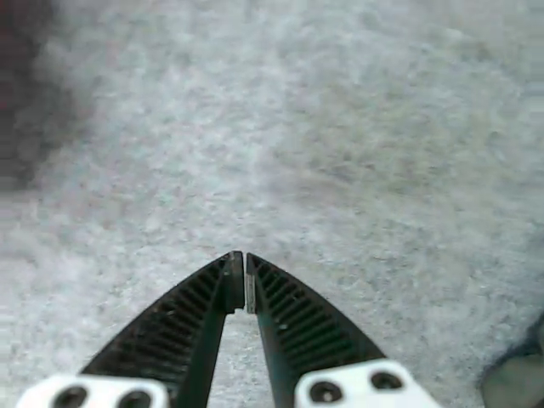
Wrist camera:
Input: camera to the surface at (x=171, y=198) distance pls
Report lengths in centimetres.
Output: 14.6 centimetres.
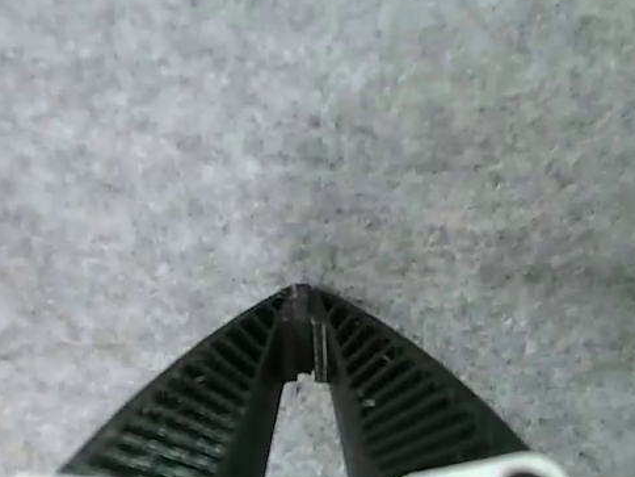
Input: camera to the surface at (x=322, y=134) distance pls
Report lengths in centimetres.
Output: 11.3 centimetres.
